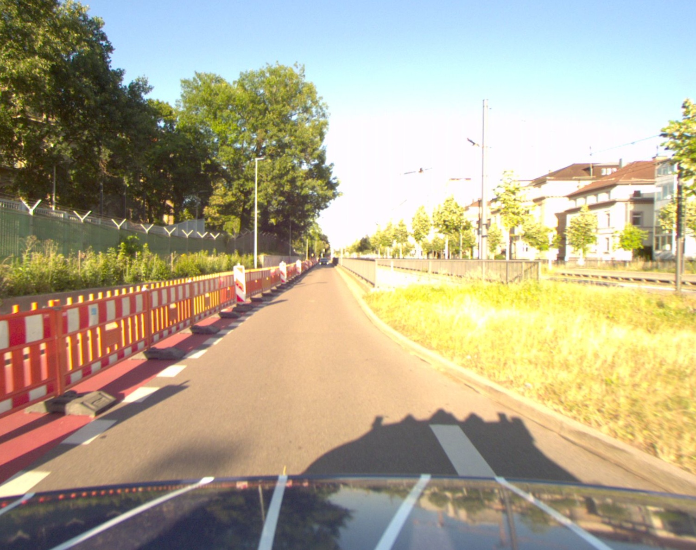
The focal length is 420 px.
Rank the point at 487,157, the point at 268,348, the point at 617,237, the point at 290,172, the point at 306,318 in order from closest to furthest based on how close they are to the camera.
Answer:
the point at 268,348 → the point at 306,318 → the point at 487,157 → the point at 290,172 → the point at 617,237

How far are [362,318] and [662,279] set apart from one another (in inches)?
875

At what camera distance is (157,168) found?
37261 mm

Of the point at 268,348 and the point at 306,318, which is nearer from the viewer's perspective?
the point at 268,348

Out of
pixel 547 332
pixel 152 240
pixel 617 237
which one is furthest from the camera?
pixel 617 237

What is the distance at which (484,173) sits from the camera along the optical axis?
23720mm

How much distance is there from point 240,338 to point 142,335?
2.64 meters

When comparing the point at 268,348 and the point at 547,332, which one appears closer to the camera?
the point at 268,348

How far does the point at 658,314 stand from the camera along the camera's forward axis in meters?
9.94

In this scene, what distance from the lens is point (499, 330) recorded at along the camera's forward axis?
9364 millimetres

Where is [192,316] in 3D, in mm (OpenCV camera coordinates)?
(-3264, 869, 8350)

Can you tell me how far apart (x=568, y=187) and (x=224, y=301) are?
8852 centimetres

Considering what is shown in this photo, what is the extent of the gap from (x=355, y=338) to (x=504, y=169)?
14.4 m

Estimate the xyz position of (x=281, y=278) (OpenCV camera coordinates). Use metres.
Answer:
(-3.88, 0.20, 22.93)

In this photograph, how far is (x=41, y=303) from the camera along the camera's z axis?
8192 millimetres

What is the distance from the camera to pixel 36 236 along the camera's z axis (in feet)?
39.0

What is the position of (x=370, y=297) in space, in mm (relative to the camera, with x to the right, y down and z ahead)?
(590, 726, 14291)

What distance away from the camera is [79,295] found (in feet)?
31.3

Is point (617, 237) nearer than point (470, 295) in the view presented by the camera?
No

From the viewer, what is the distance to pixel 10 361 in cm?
346

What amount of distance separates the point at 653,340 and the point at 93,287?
12.3 m

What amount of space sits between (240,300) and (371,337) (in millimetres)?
4475

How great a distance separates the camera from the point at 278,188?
136ft
